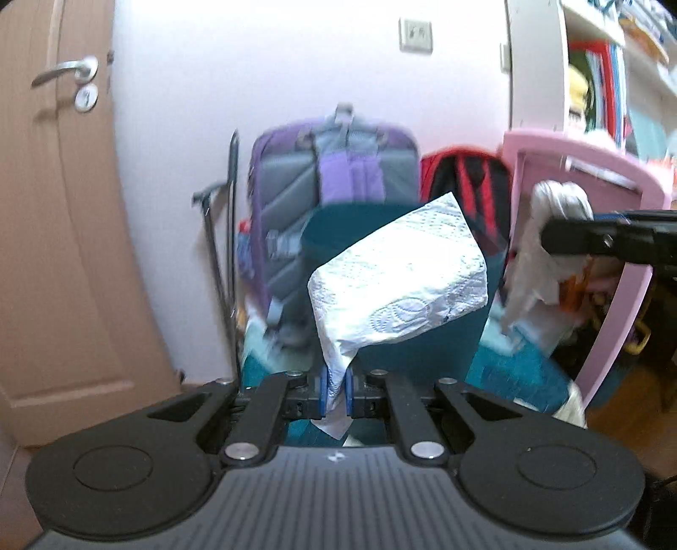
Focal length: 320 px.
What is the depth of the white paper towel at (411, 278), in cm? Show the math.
Actual size ≈ 7.3 cm
Edge pixels: (320, 342), (472, 237)
Apparent size = √((472 - 320)² + (342 - 237)²) = 185 px
Depth = focal length × actual size / apparent size = 320 × 7.3 / 185 = 12.6 cm
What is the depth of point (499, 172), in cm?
69.7
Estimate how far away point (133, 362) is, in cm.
71.3
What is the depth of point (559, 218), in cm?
12.3
